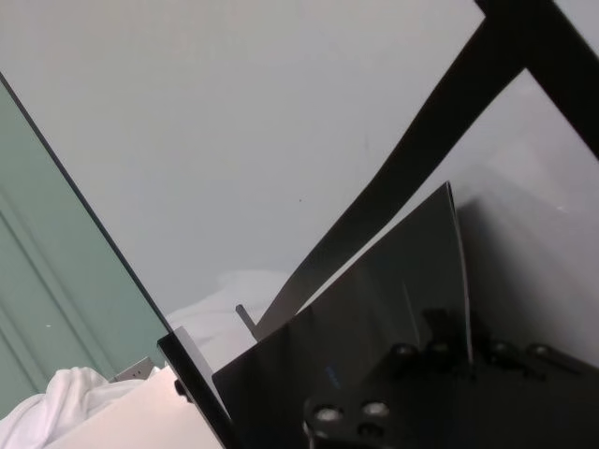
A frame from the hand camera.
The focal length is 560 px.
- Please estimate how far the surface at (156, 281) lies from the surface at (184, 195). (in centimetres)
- Approx. 22.5 centimetres
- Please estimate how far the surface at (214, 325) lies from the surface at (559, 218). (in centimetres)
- Approx. 39.1 centimetres
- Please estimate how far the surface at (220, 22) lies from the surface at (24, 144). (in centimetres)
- Approx. 181.2 centimetres
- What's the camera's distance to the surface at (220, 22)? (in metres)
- Approx. 0.263 metres
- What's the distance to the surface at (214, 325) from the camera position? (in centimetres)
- Approx. 52.4 centimetres
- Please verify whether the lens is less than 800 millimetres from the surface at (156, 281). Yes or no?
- Yes
